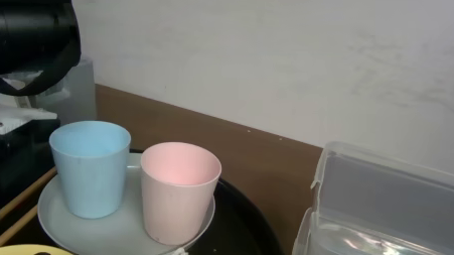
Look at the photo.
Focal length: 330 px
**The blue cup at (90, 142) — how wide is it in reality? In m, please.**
0.063 m

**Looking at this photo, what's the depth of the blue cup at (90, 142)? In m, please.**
0.353 m

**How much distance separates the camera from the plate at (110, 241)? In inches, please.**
12.9 in

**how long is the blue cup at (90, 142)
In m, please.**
0.103 m

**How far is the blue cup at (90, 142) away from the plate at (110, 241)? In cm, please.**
10.7 cm

